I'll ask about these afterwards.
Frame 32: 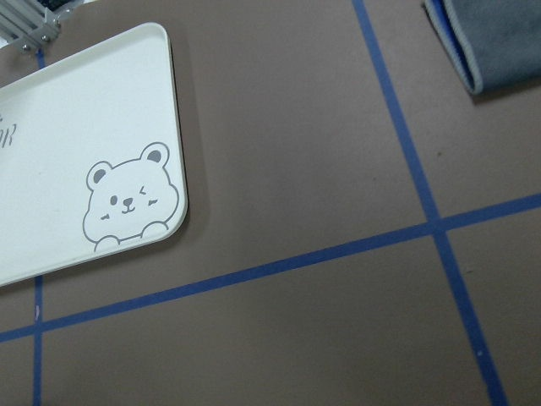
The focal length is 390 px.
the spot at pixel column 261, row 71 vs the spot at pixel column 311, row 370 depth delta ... 9.8 cm
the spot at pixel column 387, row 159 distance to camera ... 32.7 cm
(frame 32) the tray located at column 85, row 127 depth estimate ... 45.2 cm
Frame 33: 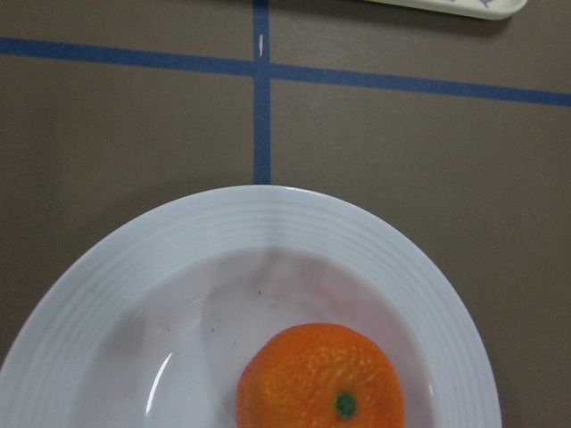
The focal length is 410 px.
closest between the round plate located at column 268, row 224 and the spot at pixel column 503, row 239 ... the round plate located at column 268, row 224
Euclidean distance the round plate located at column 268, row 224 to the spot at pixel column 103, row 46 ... 15.3 cm
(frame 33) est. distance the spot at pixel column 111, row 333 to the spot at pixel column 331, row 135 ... 17.4 cm
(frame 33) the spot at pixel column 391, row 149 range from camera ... 28.0 cm
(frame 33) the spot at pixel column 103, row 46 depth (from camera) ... 25.1 cm
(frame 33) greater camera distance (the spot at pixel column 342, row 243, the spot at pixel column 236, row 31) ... the spot at pixel column 236, row 31
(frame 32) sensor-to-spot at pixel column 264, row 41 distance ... 40.7 cm
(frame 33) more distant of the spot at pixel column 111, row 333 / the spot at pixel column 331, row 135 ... the spot at pixel column 331, row 135
